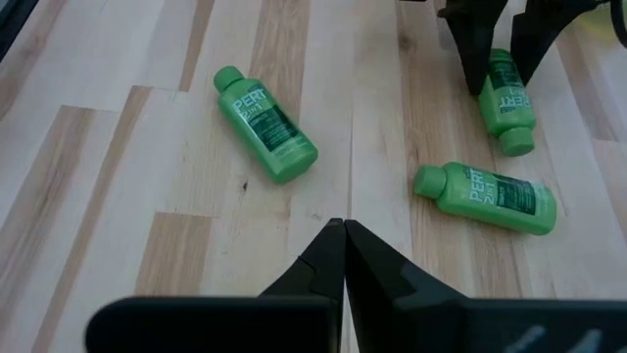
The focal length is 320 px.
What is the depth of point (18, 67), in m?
0.246
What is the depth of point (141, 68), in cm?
26.1
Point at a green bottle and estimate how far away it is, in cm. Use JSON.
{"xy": [286, 151], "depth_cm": 21.6}
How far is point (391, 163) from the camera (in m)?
0.254
